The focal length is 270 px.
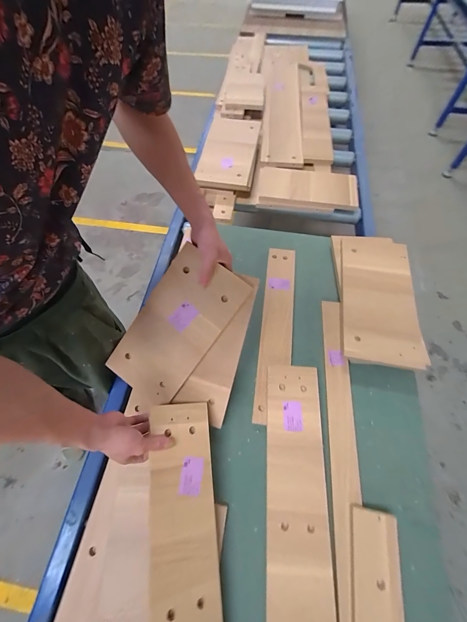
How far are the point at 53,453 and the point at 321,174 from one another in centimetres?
151.0

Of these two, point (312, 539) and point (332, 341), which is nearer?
point (312, 539)

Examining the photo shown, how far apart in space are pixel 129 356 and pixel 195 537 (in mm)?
351

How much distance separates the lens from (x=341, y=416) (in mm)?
621

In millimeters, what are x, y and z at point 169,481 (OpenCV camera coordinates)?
(-114, 301, 484)

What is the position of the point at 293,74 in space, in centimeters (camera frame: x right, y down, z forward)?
(28.8, -114.3, 132.5)

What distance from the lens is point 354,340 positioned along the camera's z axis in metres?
0.66

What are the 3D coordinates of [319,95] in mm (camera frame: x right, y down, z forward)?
(385, -971, 1243)

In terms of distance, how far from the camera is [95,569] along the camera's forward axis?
48.6 centimetres

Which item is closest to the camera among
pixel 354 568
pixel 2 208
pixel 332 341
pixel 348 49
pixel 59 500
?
pixel 2 208

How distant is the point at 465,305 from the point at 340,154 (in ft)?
3.33

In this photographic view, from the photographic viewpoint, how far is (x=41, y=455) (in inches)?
43.29

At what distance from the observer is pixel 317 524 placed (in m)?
0.52

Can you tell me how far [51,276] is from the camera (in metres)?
0.39

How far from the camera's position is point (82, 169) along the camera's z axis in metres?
0.26

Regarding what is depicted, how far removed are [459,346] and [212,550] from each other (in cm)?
147.0

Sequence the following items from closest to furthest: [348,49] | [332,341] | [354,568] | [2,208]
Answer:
[2,208], [354,568], [332,341], [348,49]

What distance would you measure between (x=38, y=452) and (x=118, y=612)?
2.963 feet

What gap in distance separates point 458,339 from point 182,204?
152.5 cm

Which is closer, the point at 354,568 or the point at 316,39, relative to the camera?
the point at 354,568

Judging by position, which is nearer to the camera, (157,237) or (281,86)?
(281,86)

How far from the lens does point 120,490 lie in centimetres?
52.8

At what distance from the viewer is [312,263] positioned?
838mm
